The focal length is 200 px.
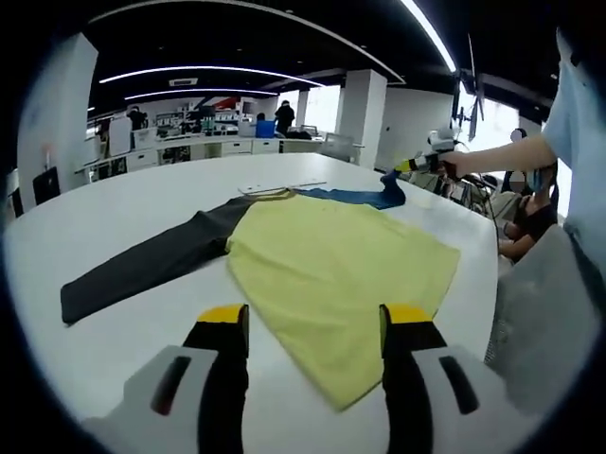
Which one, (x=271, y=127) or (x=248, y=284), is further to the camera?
(x=271, y=127)

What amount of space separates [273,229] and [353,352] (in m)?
0.244

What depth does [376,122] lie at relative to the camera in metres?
4.012

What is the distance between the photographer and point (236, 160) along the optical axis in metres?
0.883

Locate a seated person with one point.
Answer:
[529,222]

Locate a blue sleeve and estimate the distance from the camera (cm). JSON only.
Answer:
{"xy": [355, 197], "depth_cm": 54.4}

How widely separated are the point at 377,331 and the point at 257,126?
111.81 inches

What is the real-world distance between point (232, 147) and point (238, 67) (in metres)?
3.469

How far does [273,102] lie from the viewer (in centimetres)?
618.9

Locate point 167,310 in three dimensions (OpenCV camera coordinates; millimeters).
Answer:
(-163, 99, 164)

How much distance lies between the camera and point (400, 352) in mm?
63

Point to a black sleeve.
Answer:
[142,270]

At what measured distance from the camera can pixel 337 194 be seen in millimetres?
546

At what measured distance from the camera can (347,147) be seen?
2.886m

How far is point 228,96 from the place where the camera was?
5.352m

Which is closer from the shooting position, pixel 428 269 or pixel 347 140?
pixel 428 269

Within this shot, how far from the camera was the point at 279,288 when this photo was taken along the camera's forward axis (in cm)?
22.6

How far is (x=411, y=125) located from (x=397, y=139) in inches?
21.54

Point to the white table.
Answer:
(104, 200)

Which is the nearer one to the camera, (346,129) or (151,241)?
(151,241)

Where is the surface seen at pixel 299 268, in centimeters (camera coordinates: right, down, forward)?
(-1.7, 6.1, 26.3)
